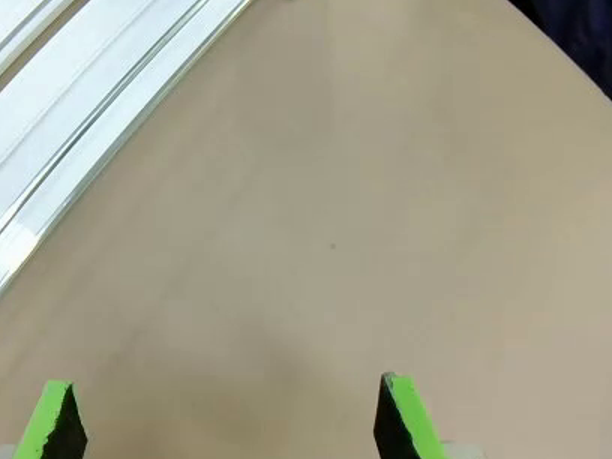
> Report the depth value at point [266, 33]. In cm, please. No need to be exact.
28 centimeters
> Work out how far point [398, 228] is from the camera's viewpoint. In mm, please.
282 millimeters
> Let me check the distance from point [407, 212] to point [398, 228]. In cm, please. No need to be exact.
1 centimeter
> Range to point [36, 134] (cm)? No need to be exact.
23 centimeters
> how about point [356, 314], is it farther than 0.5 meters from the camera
no
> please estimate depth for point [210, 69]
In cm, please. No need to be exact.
27 centimeters
